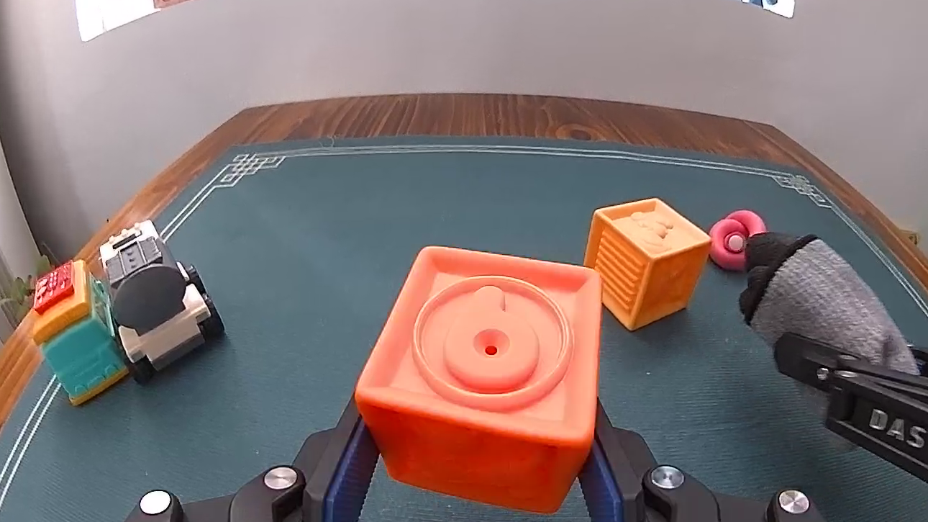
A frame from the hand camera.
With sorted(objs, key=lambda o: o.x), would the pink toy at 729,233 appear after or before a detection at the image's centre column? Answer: after
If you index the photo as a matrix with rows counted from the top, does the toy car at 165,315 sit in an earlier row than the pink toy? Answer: no
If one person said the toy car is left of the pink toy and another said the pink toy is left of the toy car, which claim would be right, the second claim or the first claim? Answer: the first claim
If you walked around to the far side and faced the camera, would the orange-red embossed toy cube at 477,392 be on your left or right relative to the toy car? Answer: left
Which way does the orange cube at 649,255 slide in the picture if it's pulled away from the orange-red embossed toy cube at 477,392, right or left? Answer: right
